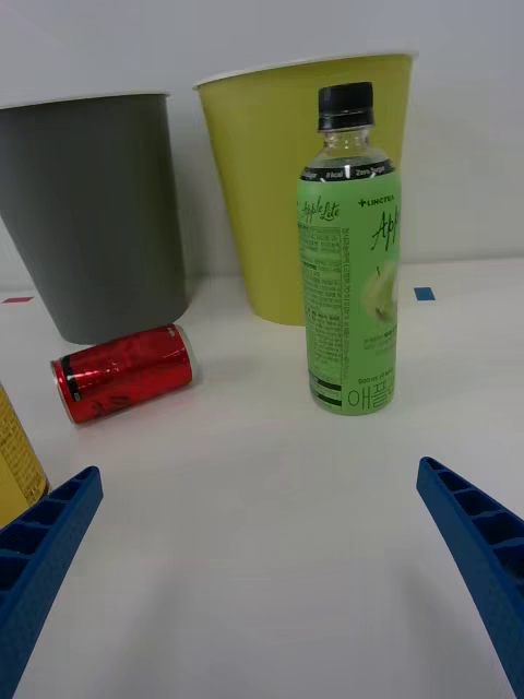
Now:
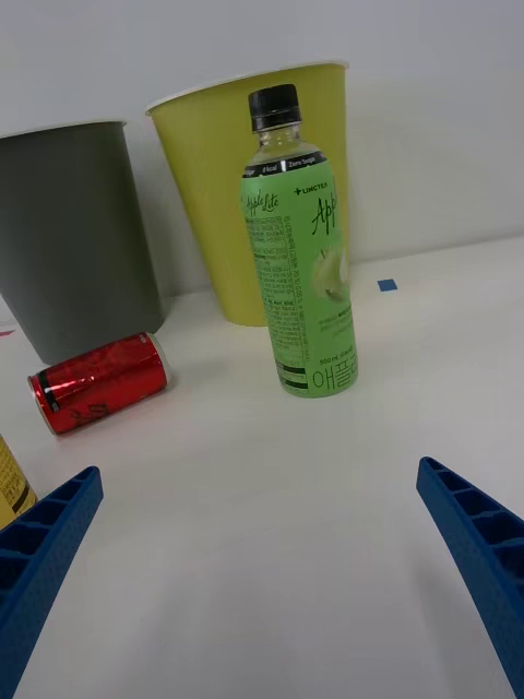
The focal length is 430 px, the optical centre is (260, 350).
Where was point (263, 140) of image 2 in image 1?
[328, 141]
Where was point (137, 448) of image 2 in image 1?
[158, 449]
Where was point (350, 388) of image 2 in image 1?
[385, 409]
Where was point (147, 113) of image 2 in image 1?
[195, 88]
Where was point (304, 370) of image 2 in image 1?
[340, 387]
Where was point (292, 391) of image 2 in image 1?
[323, 405]
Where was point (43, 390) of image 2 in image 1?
[65, 377]
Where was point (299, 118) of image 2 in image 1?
[372, 121]
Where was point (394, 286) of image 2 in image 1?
[432, 296]
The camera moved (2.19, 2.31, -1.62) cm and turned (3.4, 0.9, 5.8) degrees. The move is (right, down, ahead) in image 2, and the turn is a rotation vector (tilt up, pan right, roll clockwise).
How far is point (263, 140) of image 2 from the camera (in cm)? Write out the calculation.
Same point in image 1: (328, 141)
Lens distortion: small
Corrected for the turn = (328, 141) rotated by (-3.4, -0.9, -5.8) degrees = (300, 167)
Parallax in x = 300 - 263 = 37 px
Pixels from centre = 300 - 260 = 40 px
Depth = (focal length * move right - pixels from centre * move ahead) / parallax = (430 * 2.19 - 40 * (-1.62)) / 37 = (941.7 - (-64.8)) / 37 = 1006.5 / 37 = 27.2 cm
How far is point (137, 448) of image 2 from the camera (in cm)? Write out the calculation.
Same point in image 1: (158, 449)
Lens distortion: small
Corrected for the turn = (158, 449) rotated by (-3.4, -0.9, -5.8) degrees = (161, 487)
Parallax in y = 487 - 448 = 39 px
Pixels from centre = 487 - 350 = 137 px
Depth = (focal length * move down - pixels from centre * move ahead) / parallax = (430 * 2.31 - 137 * (-1.62)) / 39 = (993.3 - (-221.94)) / 39 = 1215.24 / 39 = 31.2 cm
